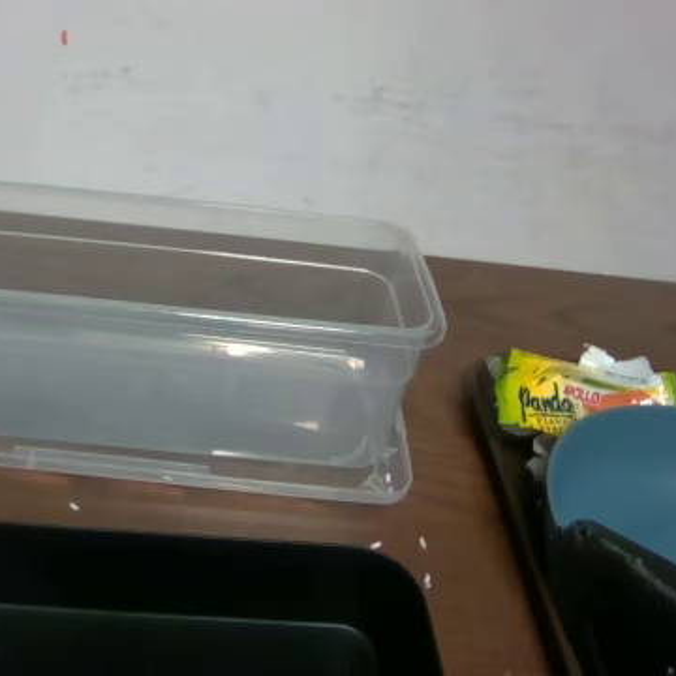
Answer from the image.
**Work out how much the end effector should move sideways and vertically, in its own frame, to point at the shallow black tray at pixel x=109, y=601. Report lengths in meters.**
Left 0.066 m / down 0.141 m.

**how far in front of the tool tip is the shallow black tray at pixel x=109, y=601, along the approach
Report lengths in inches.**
4.4 in.

